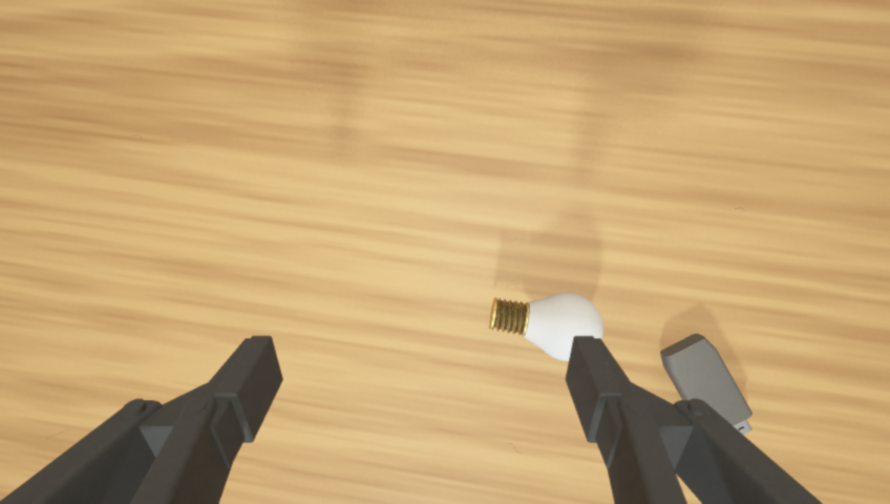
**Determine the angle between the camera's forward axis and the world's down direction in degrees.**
Approximately 5°.

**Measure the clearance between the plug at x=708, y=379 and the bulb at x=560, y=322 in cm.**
Approximately 3.1 centimetres.

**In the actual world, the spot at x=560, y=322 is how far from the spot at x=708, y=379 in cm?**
Approximately 7.0 centimetres.

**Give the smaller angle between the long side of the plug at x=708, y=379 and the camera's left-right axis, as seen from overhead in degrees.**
Approximately 60°.

